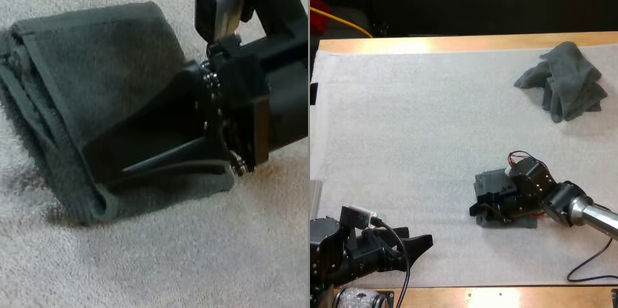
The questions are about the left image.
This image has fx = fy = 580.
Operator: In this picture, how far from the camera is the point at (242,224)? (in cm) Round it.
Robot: 47cm
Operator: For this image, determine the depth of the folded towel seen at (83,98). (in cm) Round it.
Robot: 41cm
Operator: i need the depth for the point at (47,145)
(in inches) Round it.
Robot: 15in
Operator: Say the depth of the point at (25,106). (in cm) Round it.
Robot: 39cm
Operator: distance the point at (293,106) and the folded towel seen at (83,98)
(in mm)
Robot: 172mm
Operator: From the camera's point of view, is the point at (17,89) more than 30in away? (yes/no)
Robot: no
